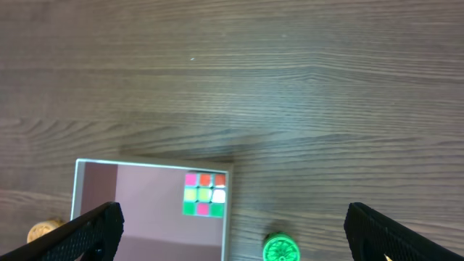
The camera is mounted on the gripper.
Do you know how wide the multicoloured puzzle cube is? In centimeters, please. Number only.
5.4
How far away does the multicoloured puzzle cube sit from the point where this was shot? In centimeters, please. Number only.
30.5
